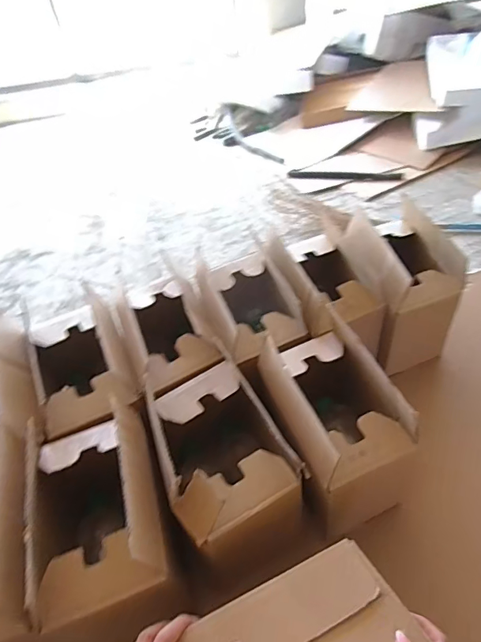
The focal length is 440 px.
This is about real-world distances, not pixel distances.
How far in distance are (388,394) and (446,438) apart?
64.8 cm

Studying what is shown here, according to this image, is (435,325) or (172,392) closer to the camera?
(172,392)

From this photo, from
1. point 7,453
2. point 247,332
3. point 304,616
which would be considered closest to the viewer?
point 304,616

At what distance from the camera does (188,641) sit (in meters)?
0.387

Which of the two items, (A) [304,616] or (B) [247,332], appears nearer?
(A) [304,616]

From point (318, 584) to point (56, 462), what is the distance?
0.341 m

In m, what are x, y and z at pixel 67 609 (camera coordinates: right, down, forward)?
(-0.175, 0.296, 0.433)

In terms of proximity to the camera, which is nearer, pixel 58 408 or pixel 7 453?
pixel 7 453

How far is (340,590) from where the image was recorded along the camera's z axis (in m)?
0.396

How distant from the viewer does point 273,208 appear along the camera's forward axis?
8.855ft

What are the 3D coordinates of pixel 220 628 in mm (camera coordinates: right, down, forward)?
(-19, 294, 390)

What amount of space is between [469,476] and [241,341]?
712 mm

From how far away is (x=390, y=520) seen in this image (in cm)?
60.9

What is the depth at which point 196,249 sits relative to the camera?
8.702 feet

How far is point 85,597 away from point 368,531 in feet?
1.265

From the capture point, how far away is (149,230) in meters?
2.832

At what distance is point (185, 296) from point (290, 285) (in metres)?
0.161

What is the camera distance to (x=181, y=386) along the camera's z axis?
62.6 cm

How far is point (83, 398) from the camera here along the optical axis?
0.628 metres

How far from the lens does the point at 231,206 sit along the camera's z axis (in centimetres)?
283.5

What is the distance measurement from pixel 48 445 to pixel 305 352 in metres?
0.370

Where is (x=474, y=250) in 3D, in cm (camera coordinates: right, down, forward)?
(129.3, -37.8, 235.2)

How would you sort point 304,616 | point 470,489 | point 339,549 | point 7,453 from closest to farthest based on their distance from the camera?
point 304,616, point 339,549, point 7,453, point 470,489
